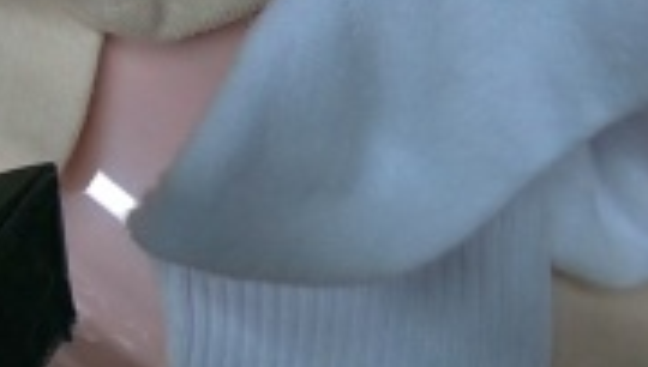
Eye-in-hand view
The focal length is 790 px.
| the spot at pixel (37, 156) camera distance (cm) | 14.6 |
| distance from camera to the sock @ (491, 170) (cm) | 11.3 |
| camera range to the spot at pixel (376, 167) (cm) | 11.2 |
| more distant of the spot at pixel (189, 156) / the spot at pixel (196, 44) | spot at pixel (196, 44) |
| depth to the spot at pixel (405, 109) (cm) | 10.8 |
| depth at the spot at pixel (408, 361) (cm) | 13.9 |
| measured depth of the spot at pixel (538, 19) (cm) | 10.3 |
